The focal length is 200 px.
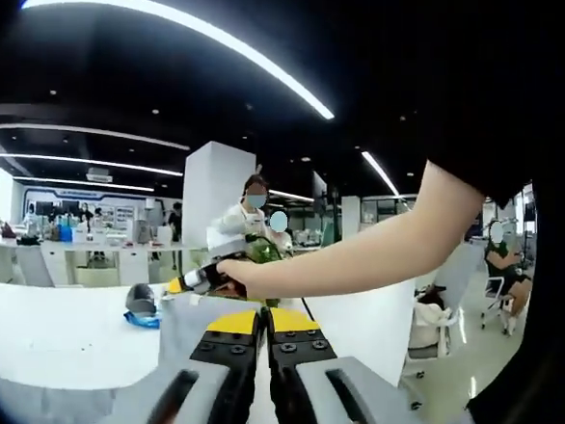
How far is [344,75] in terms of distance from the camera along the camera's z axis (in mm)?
2031

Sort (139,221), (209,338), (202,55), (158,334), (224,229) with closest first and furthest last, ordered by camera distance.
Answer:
(209,338)
(224,229)
(158,334)
(202,55)
(139,221)

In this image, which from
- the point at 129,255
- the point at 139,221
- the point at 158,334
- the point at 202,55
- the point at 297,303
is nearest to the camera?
the point at 158,334

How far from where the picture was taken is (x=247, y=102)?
8.614ft

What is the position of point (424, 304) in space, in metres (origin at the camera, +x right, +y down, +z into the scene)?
(0.700, 0.436, 0.736)

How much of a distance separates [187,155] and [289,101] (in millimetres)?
2687

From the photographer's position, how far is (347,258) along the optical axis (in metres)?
0.247

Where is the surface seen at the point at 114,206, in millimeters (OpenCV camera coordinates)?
(-4501, -178, 4111)

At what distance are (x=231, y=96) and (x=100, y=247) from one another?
2.786m

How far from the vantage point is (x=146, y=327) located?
18.80 inches

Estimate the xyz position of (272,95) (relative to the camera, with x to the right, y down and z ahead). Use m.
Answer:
(-0.119, -1.612, 2.505)

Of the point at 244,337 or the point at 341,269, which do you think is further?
the point at 341,269

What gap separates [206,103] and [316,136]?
6.549 feet

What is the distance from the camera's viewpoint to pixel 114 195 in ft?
13.563

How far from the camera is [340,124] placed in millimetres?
3122

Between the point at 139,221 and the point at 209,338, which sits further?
the point at 139,221

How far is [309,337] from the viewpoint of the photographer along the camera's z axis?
0.252 feet

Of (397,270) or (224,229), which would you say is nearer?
(397,270)

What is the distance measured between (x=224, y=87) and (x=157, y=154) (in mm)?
2611

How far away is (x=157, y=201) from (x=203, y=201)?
2528mm

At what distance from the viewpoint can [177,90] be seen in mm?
2128

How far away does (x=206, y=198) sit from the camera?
3.207m

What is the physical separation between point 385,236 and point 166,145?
4.399 meters
